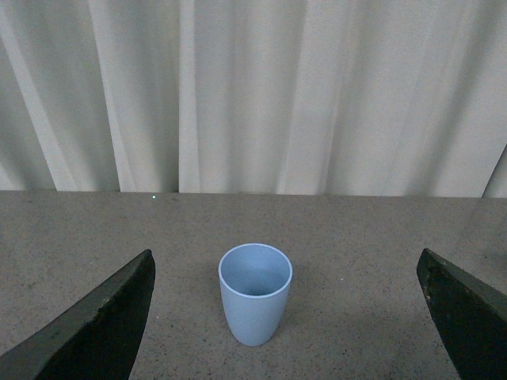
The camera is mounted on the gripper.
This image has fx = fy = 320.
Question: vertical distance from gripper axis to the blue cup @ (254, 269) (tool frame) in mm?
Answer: 206 mm down

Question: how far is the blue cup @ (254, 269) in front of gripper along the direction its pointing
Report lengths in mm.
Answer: 215 mm

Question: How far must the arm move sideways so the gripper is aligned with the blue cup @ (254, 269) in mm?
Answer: 7 mm left

